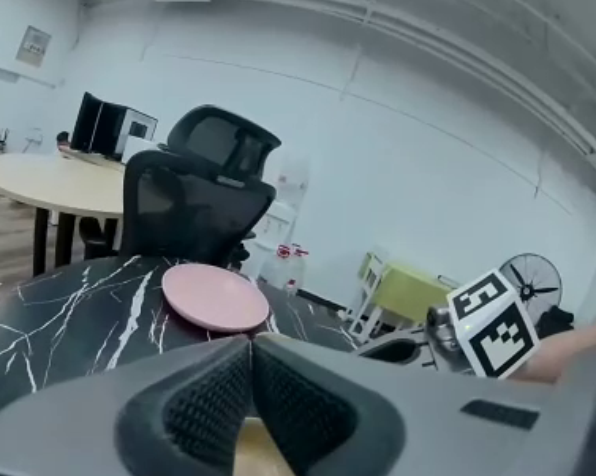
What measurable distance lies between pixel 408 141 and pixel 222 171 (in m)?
2.221

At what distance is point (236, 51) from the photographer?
210.5 cm

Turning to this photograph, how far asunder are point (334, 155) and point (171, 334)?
2.200 meters

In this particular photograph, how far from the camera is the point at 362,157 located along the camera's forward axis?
2256 millimetres

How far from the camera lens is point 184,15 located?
6.637ft

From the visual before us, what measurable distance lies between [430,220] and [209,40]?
3.090 m

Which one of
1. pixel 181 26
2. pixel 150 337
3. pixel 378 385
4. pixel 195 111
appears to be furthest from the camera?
pixel 181 26

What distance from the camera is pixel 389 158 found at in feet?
7.390

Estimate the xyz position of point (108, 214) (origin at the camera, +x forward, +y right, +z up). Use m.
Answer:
(0.652, -0.643, 0.077)

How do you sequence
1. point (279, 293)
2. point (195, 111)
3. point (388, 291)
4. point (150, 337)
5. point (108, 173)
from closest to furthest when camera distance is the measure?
point (150, 337) < point (195, 111) < point (279, 293) < point (108, 173) < point (388, 291)

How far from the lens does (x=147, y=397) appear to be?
1.88 inches

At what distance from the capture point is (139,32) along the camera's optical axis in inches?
80.93

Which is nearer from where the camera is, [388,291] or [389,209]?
[388,291]

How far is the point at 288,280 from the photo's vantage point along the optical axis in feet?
6.898

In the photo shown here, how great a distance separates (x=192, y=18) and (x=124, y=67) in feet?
3.637

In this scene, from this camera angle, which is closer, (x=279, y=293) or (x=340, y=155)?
(x=279, y=293)

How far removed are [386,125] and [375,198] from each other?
0.721 m

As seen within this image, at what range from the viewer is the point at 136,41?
2078mm

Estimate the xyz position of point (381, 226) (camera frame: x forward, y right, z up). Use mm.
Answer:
(2361, 825, 103)

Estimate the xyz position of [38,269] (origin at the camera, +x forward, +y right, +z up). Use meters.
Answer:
(0.866, -1.446, -0.212)

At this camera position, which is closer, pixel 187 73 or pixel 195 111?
pixel 195 111

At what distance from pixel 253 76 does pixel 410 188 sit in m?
1.945

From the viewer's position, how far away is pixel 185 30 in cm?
206.2
